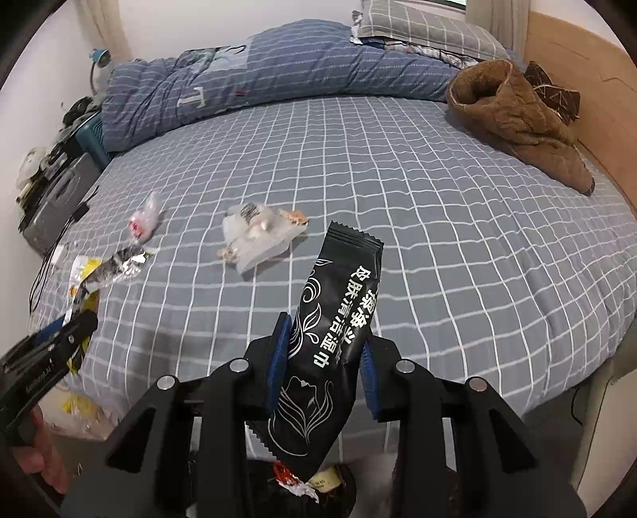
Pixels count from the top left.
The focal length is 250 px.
- How far back from the lens is the point at [299, 419]? Tell me briefly.
- That's 0.080 m.
- Please tell me the depth of the point at [161, 307] as seen from the camera. Tell me briefly.
- It's roughly 0.296 m from the lens.
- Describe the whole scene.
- A gripper holds up a dark packet in front of a bed with a checked sheet. Some crumpled wrappers and plastic packaging lie on the bed, with a striped blue quilt, a pillow and a brown bundle of fabric towards the back. Part of a second gripper and a hand can be seen at the left edge.
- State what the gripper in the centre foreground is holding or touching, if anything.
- It is holding a black packet with white lettering between its jaws.
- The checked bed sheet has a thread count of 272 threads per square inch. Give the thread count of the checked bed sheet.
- The checked bed sheet has a thread count of 272 threads per square inch.
- Give the depth of the black wet-wipe packet at [330, 343] relative to the camera. Tell me briefly.
- 0.096 m.
- Say how much deeper the point at [319, 88] sits than the point at [176, 278]. Tell me briefly.
- Just about 0.369 m.
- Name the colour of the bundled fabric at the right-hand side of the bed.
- Brown
